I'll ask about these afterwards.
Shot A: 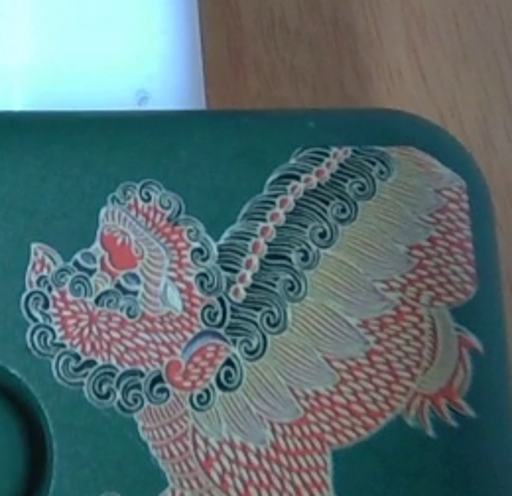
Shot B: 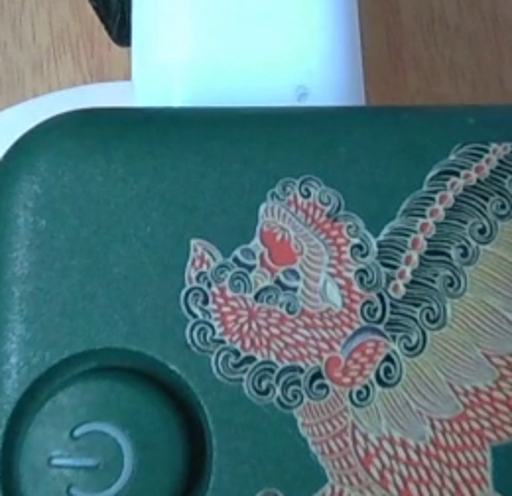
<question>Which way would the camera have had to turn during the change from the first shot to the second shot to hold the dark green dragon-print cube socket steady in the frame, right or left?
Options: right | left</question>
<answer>right</answer>
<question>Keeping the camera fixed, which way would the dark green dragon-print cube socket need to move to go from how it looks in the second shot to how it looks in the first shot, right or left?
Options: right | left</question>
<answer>left</answer>
